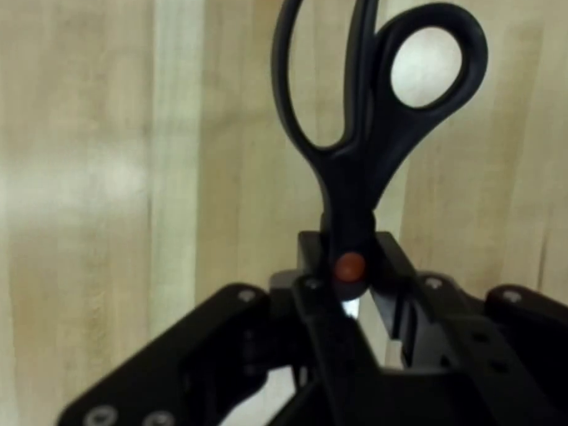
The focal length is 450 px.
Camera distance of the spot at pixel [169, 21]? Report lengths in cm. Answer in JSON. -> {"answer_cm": 24.8}
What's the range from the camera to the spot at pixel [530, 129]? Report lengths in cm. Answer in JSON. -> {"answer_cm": 30.6}
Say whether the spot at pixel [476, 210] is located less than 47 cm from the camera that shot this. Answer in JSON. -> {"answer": true}
